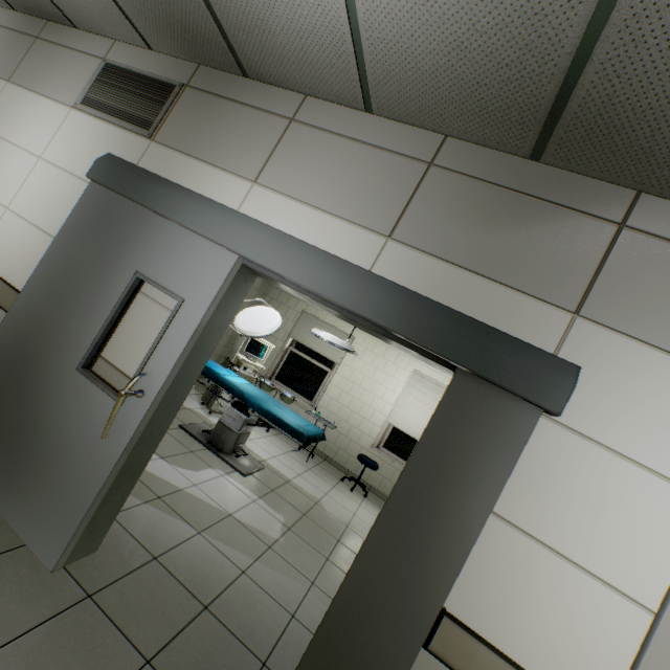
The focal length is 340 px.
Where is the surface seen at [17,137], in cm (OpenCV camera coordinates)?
(-277, -172, 293)

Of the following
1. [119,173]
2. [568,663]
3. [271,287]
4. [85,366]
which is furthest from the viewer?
[271,287]

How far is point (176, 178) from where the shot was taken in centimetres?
238

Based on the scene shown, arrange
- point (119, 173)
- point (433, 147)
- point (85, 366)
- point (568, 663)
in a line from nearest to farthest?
point (568, 663) < point (433, 147) < point (85, 366) < point (119, 173)

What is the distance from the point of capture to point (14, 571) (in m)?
1.83

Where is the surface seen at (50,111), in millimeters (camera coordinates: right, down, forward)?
(-2448, -1925, 2885)

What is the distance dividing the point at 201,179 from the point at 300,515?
374cm

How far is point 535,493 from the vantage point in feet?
4.90

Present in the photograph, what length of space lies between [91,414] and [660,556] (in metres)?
2.92

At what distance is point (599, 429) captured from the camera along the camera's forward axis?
1484 millimetres

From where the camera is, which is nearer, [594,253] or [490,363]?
[490,363]

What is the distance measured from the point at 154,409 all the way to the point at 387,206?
1.84m

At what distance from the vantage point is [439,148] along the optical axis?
194 cm

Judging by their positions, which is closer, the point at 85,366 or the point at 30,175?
the point at 85,366

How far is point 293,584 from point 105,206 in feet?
11.0

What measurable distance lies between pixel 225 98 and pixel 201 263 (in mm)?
1304

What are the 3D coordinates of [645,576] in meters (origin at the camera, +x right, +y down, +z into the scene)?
(1.25, 0.97, 1.35)

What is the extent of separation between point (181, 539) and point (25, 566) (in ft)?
3.31

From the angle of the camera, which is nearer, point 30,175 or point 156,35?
point 156,35

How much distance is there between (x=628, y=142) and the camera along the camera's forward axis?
4.72 feet

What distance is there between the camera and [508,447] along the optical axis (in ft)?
4.88

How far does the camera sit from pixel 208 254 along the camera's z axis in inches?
82.1

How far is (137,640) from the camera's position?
6.00 feet
